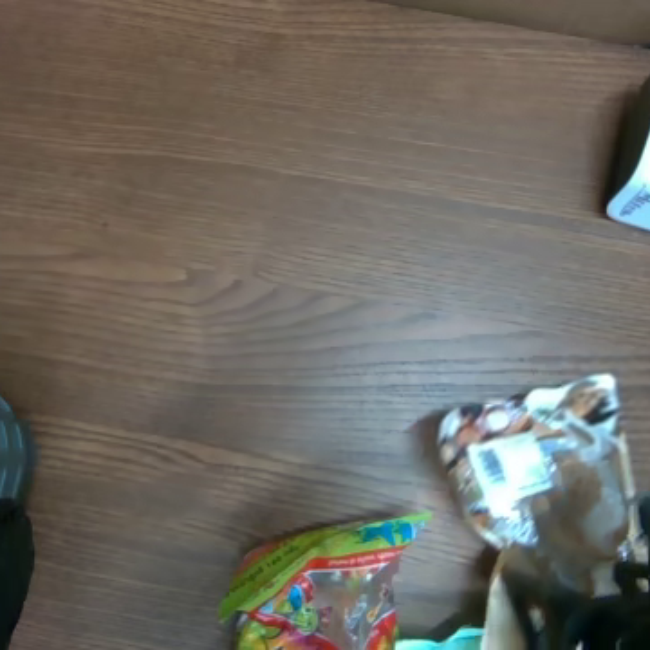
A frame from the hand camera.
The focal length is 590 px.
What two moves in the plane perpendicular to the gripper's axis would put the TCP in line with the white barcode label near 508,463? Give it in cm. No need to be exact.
Go 12 cm to the right and 18 cm down.

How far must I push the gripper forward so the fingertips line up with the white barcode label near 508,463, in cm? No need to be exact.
Looks like 24 cm.

